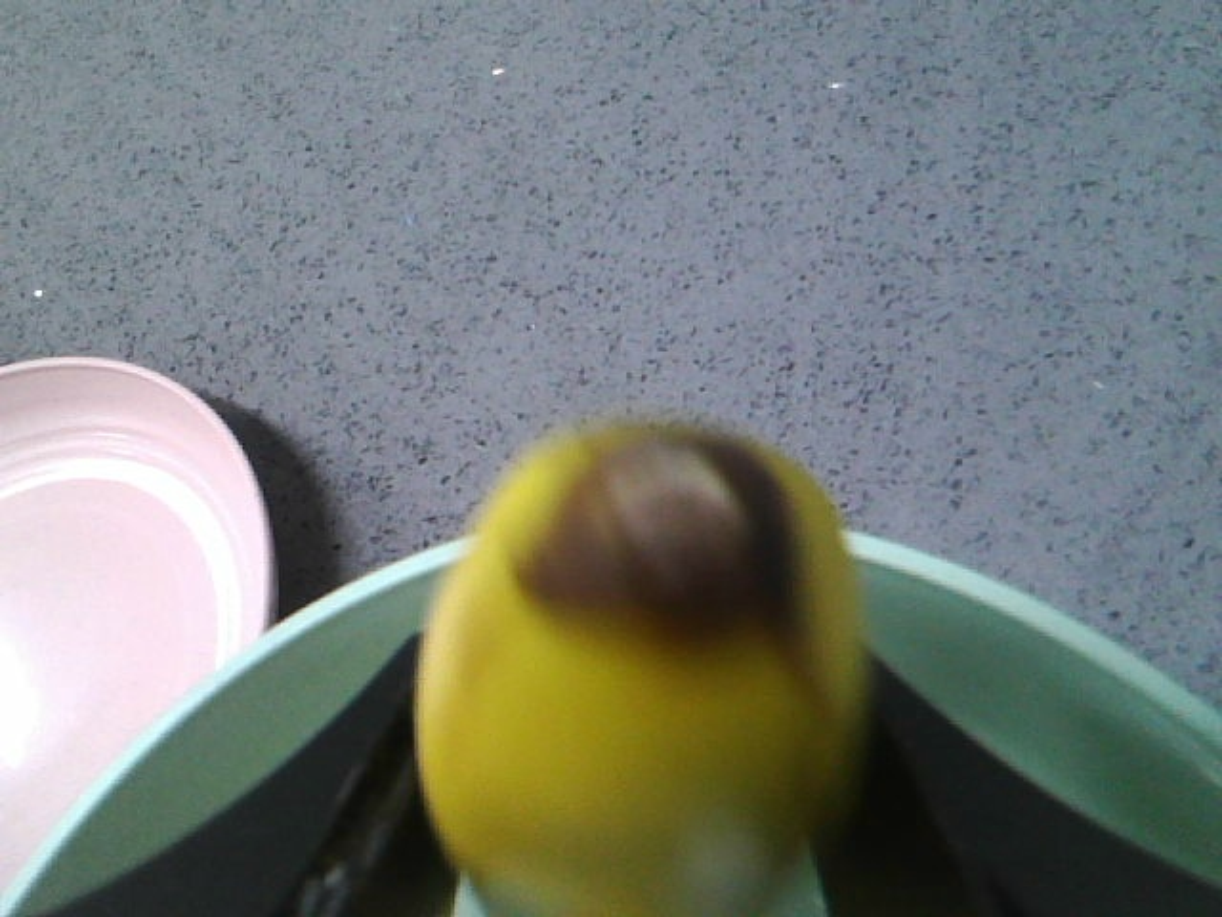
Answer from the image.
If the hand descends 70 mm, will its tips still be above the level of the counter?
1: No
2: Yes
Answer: 2: Yes
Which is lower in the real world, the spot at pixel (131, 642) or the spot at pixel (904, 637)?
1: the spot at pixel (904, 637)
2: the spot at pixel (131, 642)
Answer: 2: the spot at pixel (131, 642)
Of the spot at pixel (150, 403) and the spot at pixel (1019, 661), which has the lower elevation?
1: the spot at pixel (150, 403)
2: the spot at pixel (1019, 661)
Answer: 1: the spot at pixel (150, 403)
